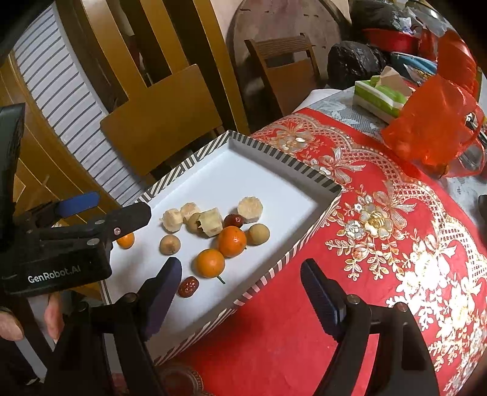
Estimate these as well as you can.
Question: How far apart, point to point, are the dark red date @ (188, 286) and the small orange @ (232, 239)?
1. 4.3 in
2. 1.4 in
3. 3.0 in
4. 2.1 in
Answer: 3

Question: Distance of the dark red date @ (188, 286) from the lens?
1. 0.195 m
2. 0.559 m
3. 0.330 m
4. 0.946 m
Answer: 1

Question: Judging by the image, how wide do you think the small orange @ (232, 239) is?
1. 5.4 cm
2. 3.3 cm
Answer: 2

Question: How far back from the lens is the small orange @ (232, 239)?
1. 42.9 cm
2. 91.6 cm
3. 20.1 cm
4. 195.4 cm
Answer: 3

